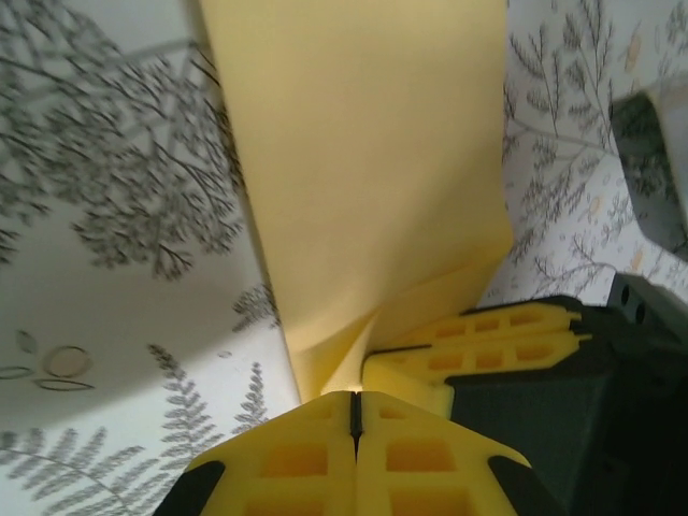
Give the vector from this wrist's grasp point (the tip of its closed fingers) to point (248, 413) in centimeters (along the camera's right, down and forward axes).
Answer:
(-2.9, 0.9, 2.2)

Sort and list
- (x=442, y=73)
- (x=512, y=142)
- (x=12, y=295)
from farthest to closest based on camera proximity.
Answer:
(x=512, y=142), (x=442, y=73), (x=12, y=295)

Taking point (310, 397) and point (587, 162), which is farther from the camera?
point (587, 162)

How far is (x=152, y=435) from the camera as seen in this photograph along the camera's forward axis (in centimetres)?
10.0

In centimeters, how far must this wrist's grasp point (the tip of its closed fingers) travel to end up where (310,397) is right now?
3.7

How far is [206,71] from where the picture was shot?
0.270 feet

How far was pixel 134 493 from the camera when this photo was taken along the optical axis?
0.103m

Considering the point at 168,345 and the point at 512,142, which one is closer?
the point at 168,345

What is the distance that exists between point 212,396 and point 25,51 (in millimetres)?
81

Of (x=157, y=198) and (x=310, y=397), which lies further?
(x=310, y=397)

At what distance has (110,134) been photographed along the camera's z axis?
0.249 ft

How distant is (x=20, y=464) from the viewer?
0.278 ft

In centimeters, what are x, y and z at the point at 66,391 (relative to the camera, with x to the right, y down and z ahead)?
(-5.8, 2.7, 8.5)

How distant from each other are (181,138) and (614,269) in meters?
0.256

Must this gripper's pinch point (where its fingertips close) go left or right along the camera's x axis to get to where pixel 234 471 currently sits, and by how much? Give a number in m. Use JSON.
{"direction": "left", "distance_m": 0.018}

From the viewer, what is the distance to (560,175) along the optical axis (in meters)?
0.176

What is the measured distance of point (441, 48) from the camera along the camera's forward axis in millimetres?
116

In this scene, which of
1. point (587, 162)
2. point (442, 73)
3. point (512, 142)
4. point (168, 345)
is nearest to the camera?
point (168, 345)

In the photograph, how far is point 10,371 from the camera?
7.8 centimetres

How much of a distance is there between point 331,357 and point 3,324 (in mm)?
80

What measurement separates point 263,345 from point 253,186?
0.141 feet

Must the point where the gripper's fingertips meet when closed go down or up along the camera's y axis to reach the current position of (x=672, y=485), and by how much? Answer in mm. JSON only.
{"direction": "down", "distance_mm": 18}

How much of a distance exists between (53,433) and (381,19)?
119 mm

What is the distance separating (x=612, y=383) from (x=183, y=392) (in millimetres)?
99

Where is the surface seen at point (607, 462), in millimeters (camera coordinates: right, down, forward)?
(63, 49, 100)

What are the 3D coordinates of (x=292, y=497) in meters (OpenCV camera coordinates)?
(-0.008, 0.034, 0.058)

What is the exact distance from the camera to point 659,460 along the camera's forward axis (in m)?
0.096
